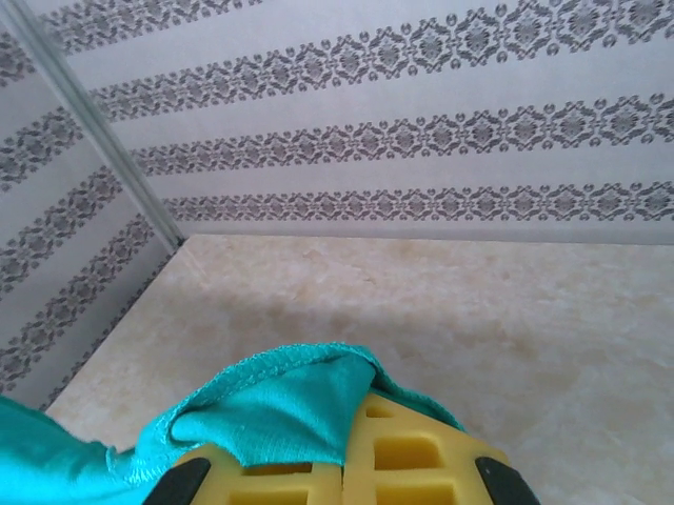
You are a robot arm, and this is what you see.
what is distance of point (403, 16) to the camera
54.0 cm.
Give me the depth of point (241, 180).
85.0 cm.
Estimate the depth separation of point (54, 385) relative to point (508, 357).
24.1 cm.
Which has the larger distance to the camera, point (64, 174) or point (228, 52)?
Point (64, 174).
